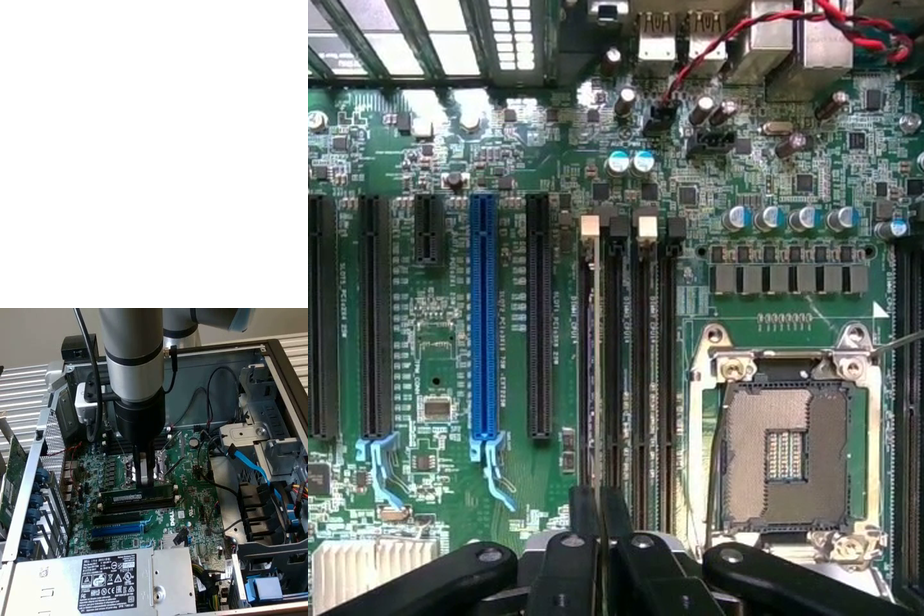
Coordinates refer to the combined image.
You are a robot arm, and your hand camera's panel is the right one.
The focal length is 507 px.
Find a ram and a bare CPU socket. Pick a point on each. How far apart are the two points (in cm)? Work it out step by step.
Ram: pixel (592, 359), depth: about 19.3 cm
Bare CPU socket: pixel (783, 450), depth: about 19.6 cm
Gap across the image: about 8.3 cm
Depth gap = 19.6 - 19.3 = 0.3 cm
Distance = sqrt(gap across the image^2 + depth gap^2) = sqrt(8.3^2 + 0.3^2) = 8.3 cm
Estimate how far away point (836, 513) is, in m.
0.20
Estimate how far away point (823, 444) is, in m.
0.20
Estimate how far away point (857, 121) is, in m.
0.20
